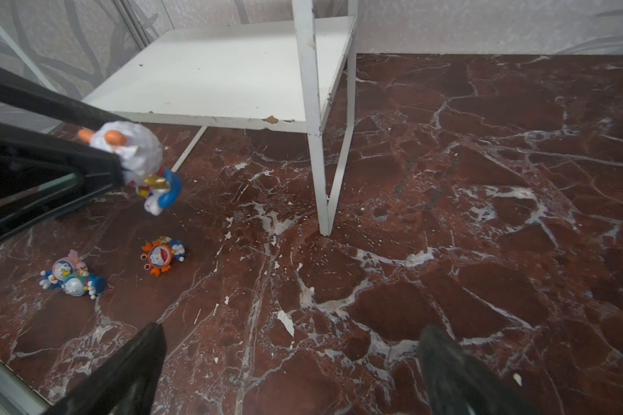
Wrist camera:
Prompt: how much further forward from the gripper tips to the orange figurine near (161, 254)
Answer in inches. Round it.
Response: 8in.

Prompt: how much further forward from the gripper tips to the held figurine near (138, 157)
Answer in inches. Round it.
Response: 2in.

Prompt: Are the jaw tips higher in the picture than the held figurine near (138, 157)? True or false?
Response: False.

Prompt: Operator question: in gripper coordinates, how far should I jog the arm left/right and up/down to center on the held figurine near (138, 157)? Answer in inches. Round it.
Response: 3in left; 2in up.

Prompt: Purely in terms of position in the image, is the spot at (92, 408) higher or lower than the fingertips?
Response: Lower.

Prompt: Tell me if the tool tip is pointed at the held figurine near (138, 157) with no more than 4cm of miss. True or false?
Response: False.

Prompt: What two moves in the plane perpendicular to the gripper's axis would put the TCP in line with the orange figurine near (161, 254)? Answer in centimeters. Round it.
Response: 16cm left; 13cm down.

